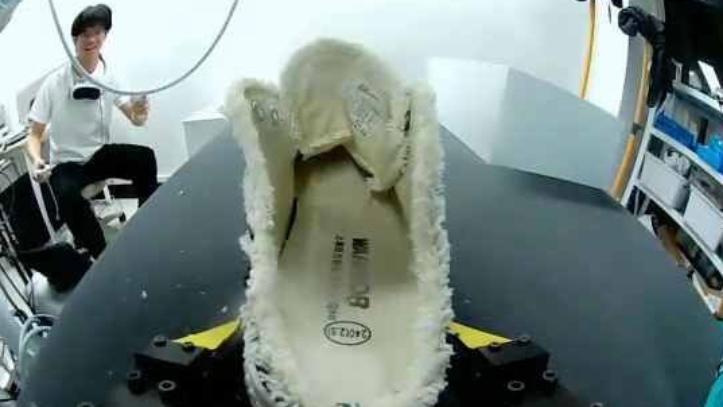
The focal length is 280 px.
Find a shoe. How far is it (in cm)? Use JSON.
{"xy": [346, 313], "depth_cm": 11.0}
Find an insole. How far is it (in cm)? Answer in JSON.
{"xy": [349, 282], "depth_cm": 12.6}
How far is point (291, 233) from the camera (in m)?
0.152
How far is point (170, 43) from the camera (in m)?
1.177
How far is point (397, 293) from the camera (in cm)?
11.9
